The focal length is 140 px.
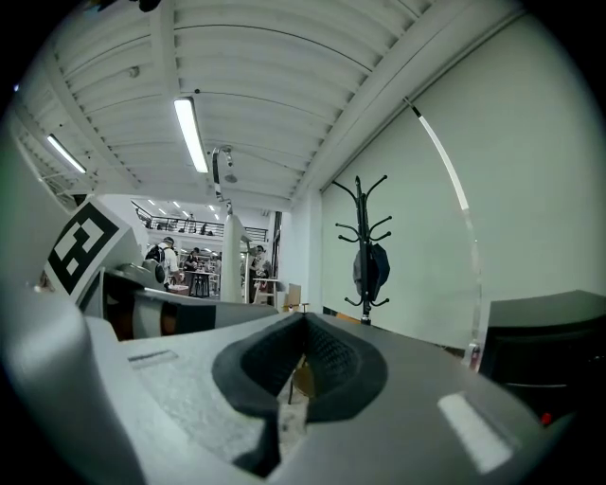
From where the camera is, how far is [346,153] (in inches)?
64.43

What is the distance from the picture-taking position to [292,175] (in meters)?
2.536

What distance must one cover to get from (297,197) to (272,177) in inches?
25.50

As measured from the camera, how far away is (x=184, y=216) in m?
3.717

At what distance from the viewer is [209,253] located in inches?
159.80

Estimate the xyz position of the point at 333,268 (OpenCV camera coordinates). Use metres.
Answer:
(0.385, 0.347, 1.815)

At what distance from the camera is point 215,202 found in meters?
2.880

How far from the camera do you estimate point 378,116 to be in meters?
1.065

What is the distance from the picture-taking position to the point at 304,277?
2153 mm

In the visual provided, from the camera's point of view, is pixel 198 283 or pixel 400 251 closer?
pixel 400 251

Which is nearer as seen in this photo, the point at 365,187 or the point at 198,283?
the point at 365,187

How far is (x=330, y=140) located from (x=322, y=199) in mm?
965

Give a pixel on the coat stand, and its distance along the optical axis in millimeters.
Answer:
(365, 237), 698 millimeters

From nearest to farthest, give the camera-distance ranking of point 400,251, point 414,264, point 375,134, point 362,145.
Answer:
point 414,264 < point 400,251 < point 375,134 < point 362,145

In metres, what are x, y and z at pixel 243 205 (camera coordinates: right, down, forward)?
(-1.328, -0.810, 2.966)

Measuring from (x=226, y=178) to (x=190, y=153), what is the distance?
65.2 centimetres

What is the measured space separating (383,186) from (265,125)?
1.603 metres

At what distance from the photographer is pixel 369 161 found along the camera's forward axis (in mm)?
1346
